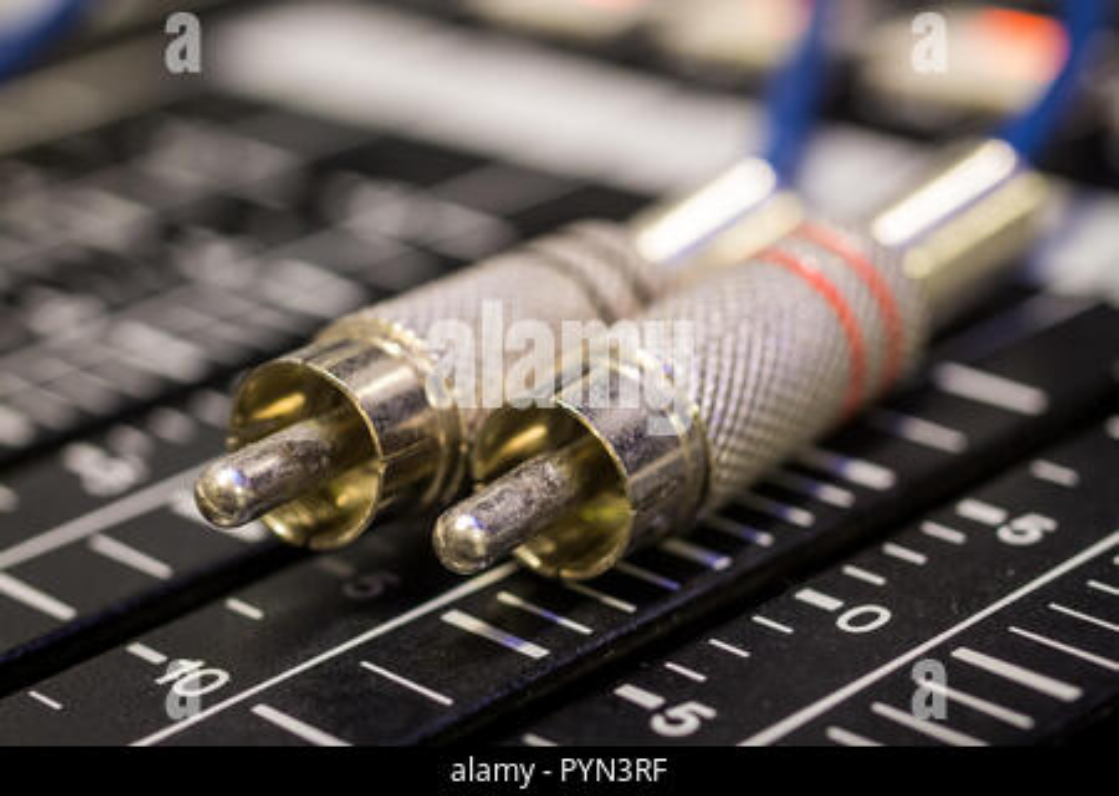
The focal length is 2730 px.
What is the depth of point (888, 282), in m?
0.15
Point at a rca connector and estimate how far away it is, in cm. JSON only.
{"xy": [737, 374], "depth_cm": 13.5}
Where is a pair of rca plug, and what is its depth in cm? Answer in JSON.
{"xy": [593, 439], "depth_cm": 13.1}
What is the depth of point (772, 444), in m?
0.14
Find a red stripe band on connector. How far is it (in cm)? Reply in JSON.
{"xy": [839, 314], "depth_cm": 14.2}
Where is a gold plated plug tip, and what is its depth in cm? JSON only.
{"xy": [515, 508], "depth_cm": 12.5}
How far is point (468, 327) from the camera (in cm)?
13.6
